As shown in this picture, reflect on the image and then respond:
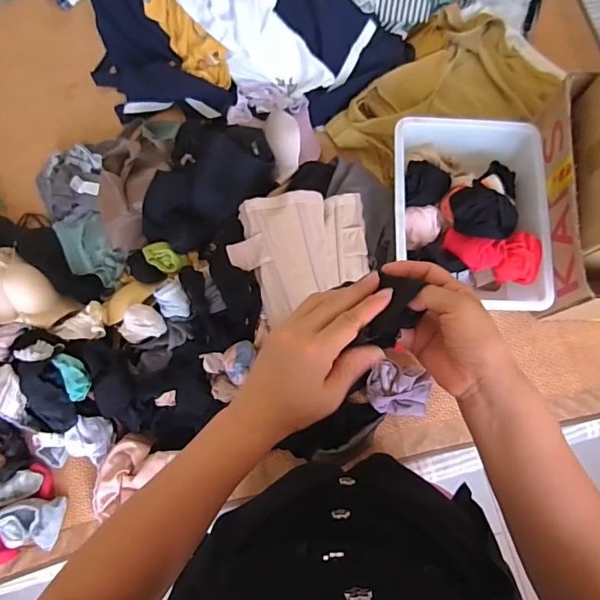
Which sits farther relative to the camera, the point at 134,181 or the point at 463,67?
the point at 463,67

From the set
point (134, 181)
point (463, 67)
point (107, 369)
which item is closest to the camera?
point (107, 369)

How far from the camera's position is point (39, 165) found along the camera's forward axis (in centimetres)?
104.2

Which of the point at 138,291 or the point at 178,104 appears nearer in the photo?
the point at 138,291

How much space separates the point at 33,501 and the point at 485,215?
0.941 meters

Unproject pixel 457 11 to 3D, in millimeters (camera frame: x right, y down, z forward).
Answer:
(343, -624, 1020)

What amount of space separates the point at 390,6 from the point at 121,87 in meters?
0.594

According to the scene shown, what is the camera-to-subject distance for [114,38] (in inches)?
40.41

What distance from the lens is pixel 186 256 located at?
863mm

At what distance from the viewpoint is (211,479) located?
1.164ft

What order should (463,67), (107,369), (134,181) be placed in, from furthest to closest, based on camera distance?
(463,67) > (134,181) > (107,369)

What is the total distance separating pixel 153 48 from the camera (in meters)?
1.007

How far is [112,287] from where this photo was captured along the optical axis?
896 millimetres

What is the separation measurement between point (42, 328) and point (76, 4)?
754 millimetres

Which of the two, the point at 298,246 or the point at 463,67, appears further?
the point at 463,67

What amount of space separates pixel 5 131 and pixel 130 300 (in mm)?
561

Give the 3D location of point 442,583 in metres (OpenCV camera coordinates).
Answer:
(0.114, 0.227, 0.348)

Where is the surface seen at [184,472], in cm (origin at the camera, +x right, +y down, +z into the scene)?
(-9.2, 13.7, 35.1)

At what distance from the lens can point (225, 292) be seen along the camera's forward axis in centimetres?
79.9

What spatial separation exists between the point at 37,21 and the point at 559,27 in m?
1.161

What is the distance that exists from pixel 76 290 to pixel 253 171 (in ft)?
1.383

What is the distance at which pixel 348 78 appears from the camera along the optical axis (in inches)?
37.84

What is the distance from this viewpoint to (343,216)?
84.5 centimetres
